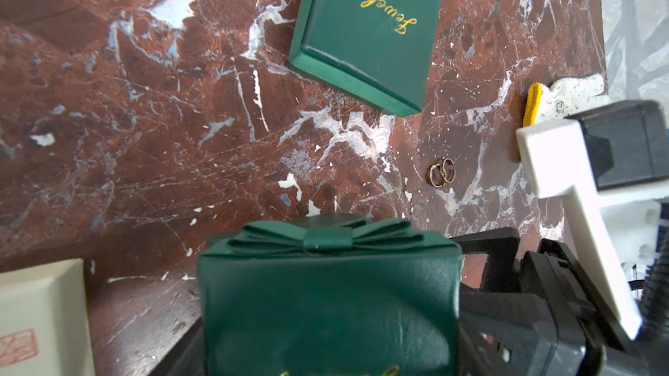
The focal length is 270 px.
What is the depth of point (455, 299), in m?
0.086
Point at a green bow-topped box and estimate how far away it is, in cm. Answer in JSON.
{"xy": [331, 296], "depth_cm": 8.4}
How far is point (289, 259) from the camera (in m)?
0.084
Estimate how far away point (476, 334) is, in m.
0.083
